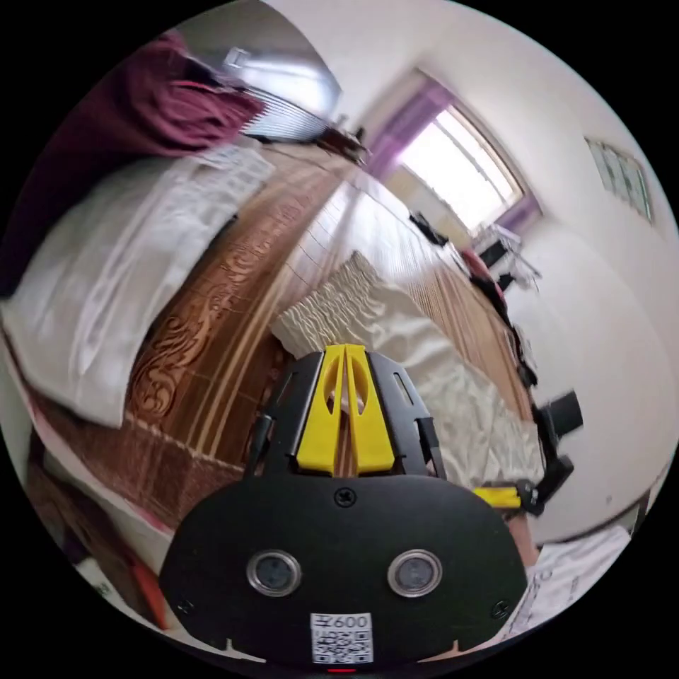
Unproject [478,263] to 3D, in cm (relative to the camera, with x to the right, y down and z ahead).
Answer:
(226.8, -141.6, 279.2)

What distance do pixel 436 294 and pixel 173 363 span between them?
1.390 m

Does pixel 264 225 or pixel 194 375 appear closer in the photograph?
pixel 194 375

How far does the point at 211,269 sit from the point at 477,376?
127.5 centimetres

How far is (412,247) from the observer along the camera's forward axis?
1481 mm

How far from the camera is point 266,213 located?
1.993 feet

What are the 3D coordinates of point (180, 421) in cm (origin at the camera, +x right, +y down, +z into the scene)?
(-26.2, 11.9, 24.1)

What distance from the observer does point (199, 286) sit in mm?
356

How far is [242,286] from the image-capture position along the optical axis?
42.0 cm

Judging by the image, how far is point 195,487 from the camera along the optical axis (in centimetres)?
20.8

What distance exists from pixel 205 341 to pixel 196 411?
0.128 m

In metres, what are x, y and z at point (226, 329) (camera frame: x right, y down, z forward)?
(-0.234, -0.035, 0.356)

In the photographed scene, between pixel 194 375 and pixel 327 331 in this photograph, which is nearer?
pixel 194 375

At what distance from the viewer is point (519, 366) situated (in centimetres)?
191.6

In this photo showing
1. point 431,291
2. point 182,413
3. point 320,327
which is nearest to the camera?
point 182,413

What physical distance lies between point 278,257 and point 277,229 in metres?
0.159

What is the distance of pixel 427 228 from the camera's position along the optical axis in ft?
7.173

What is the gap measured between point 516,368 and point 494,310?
0.991m

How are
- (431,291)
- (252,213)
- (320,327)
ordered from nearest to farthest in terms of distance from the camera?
(320,327)
(252,213)
(431,291)

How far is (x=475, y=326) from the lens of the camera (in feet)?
5.046

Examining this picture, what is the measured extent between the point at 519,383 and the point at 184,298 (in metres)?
2.785

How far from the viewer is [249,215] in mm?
555
